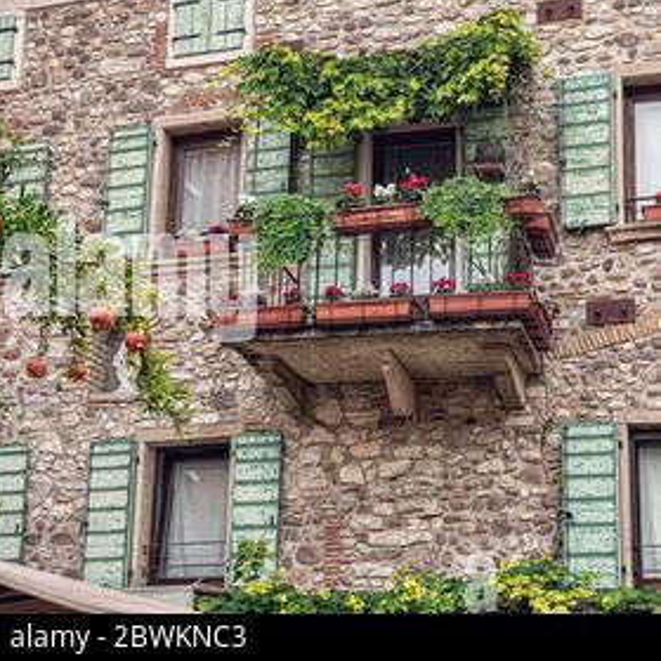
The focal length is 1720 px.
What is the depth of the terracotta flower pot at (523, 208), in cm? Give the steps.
Endpoints: (504, 207), (546, 205)
Real size ≈ 29.4 cm
Size in the image = √((546 − 504)² + (207 − 205)²) = 42 px
Depth = focal length × real size ÷ size in the image = 1720 × 29.4 ÷ 42 = 1204.0 cm
